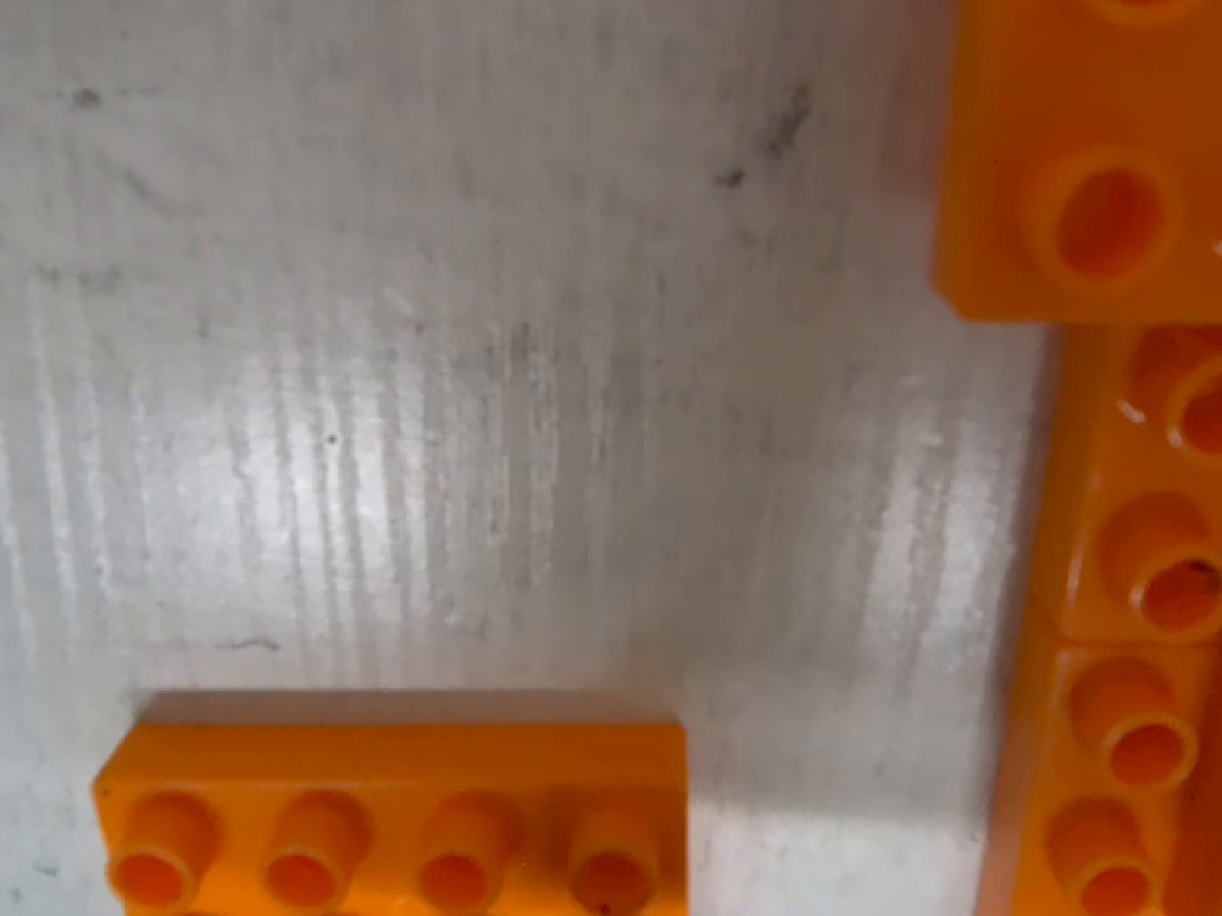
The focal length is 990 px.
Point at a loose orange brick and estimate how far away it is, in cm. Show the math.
Location: (402, 874)
Edge pixels: (107, 863), (685, 866)
Span in the image = sqrt((685 - 107)**2 + (866 - 863)**2) = 578 px
Actual span ~ 6.2 cm
Distance = focal length * actual span / span in the image = 990 * 6.2 / 578 = 10.6 cm
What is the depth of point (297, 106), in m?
0.090
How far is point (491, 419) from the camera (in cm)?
10.1
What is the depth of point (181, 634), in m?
0.109
